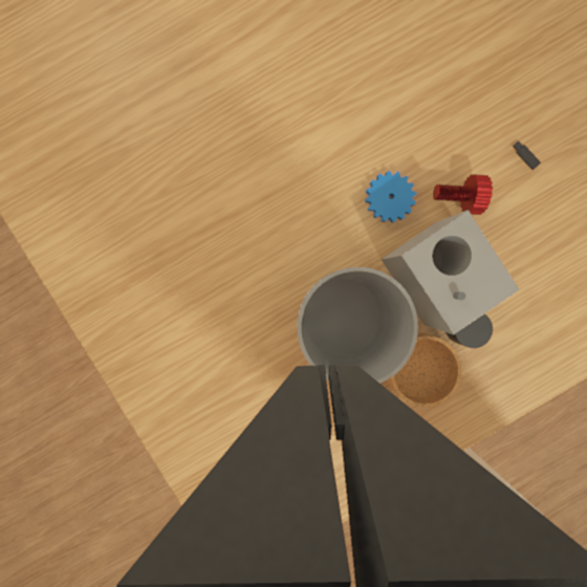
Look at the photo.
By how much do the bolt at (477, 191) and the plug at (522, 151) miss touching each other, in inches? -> 2
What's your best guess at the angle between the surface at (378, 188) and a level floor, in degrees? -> 1
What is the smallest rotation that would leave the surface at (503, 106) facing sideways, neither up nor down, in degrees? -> 90
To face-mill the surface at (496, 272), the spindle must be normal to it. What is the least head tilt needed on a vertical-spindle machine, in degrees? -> 0
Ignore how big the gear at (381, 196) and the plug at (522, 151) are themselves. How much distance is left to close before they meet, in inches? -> 4
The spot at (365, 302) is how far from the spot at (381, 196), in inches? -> 4
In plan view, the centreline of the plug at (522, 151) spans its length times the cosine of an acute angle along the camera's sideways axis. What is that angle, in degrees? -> 46
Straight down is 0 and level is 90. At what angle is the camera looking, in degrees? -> 2
